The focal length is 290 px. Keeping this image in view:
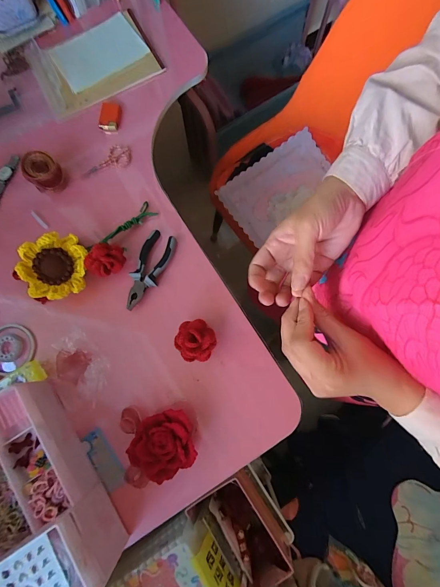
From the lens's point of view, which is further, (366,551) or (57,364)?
(366,551)

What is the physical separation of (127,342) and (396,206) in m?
0.446

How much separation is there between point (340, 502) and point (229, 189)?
0.903 metres

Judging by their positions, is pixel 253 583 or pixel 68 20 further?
pixel 68 20

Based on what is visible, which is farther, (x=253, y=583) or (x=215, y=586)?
(x=253, y=583)

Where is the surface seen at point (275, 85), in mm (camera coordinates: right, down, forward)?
(278, -1046, 1474)

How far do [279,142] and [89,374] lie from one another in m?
0.843

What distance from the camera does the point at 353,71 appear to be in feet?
2.494

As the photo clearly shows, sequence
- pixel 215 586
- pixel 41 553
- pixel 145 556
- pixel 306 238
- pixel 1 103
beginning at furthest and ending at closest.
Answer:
pixel 1 103 → pixel 145 556 → pixel 215 586 → pixel 41 553 → pixel 306 238

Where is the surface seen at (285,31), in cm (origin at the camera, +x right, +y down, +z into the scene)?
(28.5, -114.2, 128.0)

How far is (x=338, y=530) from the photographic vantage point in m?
0.693

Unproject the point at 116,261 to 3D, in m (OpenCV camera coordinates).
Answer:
(-0.182, -0.057, 0.517)

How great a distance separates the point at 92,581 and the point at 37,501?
125 mm

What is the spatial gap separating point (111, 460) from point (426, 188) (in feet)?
1.803

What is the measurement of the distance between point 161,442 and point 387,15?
1.001 m

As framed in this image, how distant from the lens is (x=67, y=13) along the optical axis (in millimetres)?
678

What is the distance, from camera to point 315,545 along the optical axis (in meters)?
0.681

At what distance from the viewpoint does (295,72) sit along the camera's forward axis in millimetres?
1457

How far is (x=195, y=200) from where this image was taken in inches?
49.94

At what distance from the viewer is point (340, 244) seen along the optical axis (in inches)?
11.80

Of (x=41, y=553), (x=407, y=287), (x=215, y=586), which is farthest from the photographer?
(x=215, y=586)

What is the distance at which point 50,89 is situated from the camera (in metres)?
0.654

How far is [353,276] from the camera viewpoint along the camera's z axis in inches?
10.55
